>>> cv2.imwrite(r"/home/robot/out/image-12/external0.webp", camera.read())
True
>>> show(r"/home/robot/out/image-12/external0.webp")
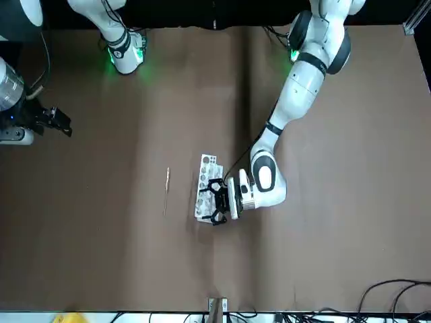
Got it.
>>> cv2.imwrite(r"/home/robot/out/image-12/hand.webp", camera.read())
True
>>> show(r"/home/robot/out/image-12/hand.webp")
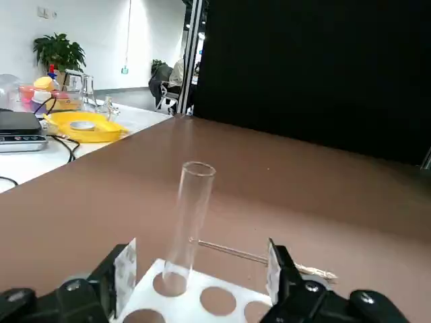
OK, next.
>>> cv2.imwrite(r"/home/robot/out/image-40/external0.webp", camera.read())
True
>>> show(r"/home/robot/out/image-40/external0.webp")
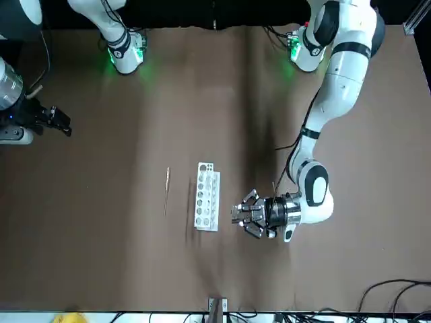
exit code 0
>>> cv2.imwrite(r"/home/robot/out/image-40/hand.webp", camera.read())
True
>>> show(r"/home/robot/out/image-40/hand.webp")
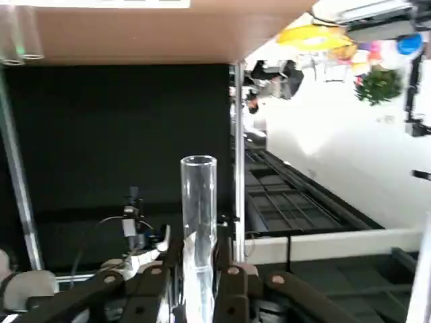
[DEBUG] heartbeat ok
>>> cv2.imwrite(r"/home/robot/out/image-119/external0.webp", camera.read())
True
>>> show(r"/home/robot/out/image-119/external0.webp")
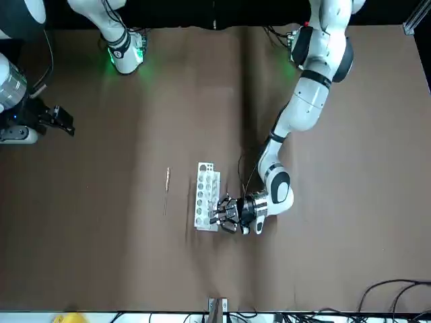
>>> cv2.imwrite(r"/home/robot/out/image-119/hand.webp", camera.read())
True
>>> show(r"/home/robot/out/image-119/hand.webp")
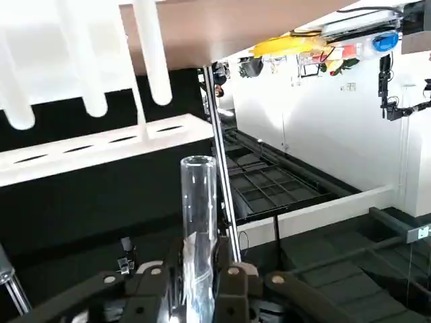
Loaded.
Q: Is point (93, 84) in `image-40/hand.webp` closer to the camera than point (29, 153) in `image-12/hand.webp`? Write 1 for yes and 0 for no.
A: 0
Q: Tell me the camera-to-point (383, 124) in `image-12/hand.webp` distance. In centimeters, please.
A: 115.3 cm
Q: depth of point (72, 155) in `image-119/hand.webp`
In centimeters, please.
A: 15.0 cm
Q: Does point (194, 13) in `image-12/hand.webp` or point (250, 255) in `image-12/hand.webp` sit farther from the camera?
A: point (194, 13) in `image-12/hand.webp`
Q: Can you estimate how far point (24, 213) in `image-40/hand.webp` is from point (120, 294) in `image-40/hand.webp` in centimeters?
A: 158.2 cm
